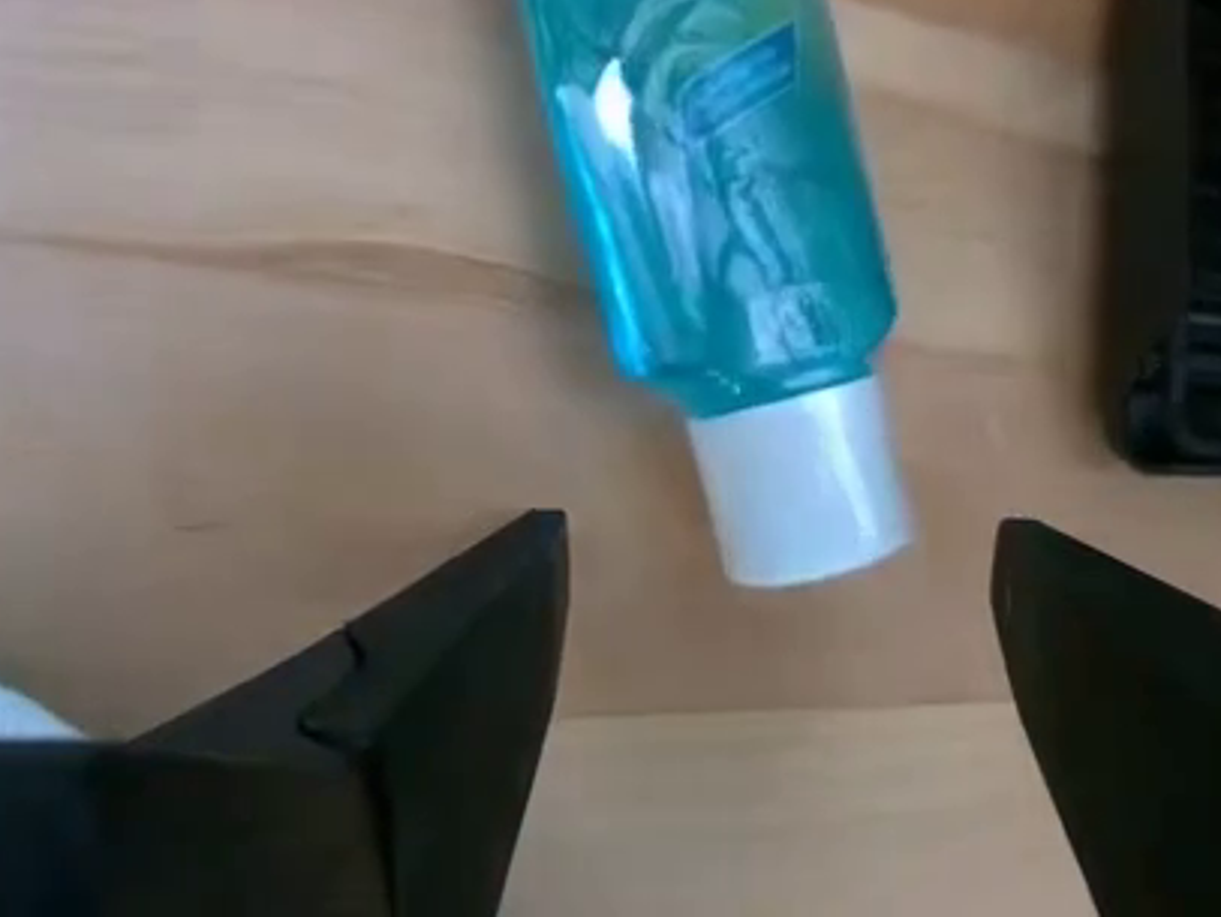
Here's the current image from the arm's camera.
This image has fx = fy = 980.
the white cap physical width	0.020 m
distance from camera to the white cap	0.103 m
